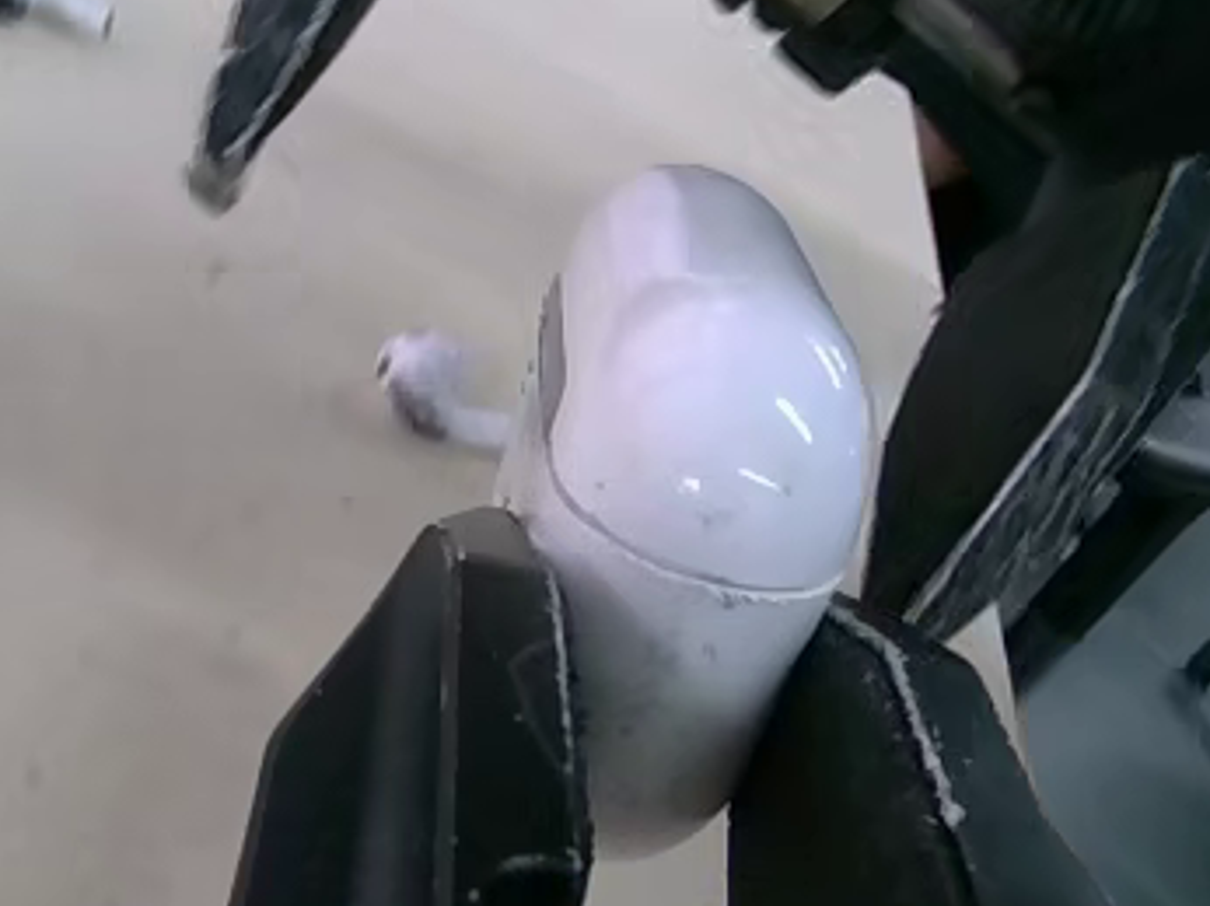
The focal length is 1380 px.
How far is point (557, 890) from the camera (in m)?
0.064
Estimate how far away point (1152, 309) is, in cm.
10.7
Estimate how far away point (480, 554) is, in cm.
7.6
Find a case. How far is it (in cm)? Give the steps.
Position in the image: (697, 466)
Edges: (532, 545), (872, 446)
Size in the image = √((872 - 532)² + (545 - 446)²) = 354 px
Actual size ≈ 2.1 cm
Distance = focal length × actual size / size in the image = 1380 × 2.1 / 354 = 8.2 cm
